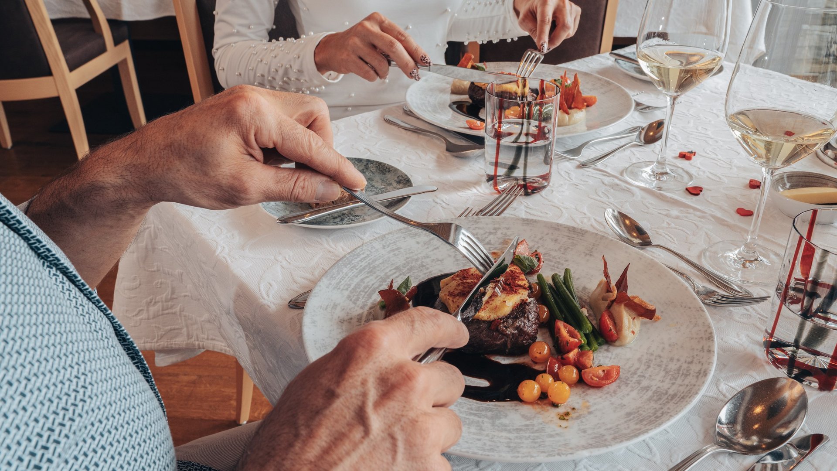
Input: Let me know the length of the small side plate at (356, 215). (Unit: mm) Tell me briefly.
Output: Taking its longest dimension, the small side plate at (356, 215) measures about 141 mm.
Input: what depth is the silver spoon at (644, 241) at
(Unit: mm) Tell me briefly.
Output: Along the camera's viewing axis, the silver spoon at (644, 241) is 734 mm out.
Input: What length does the butter knife at (353, 203) have (mm)? Tell me briefly.
Output: At its longest, the butter knife at (353, 203) measures roughly 146 mm.
Input: How far should the jaws open to grab the glass of water at (520, 132) (mm)? Tell me briefly.
Output: The glass of water at (520, 132) is roughly 67 mm across.
